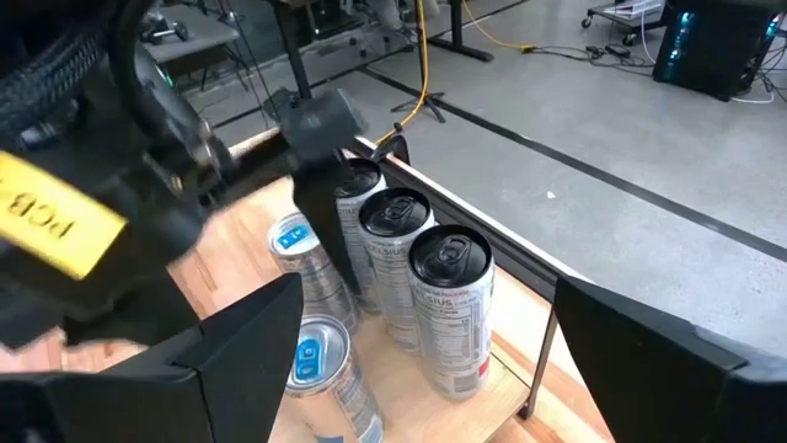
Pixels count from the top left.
How should I move, left or right, to get my gripper in line with the can at 328,391?
=> left
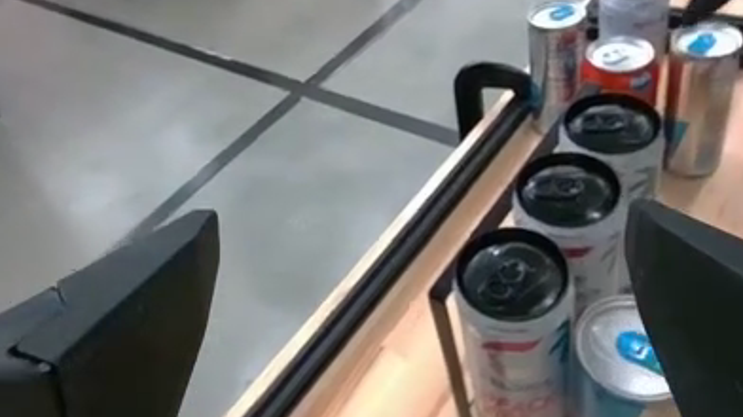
How should I move, left or right, to get my gripper in line with the black-topped can at 569,201?
=> right
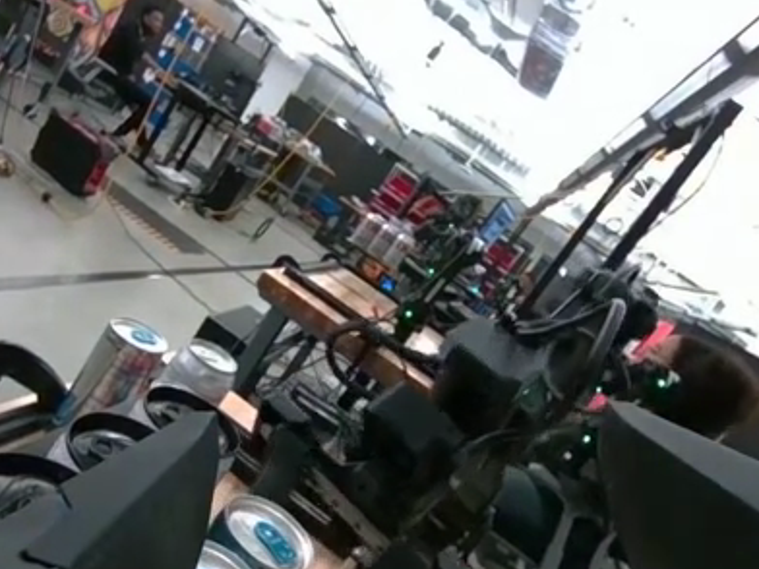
How should I move, left or right, to get my gripper in line with the can at 258,531?
=> left
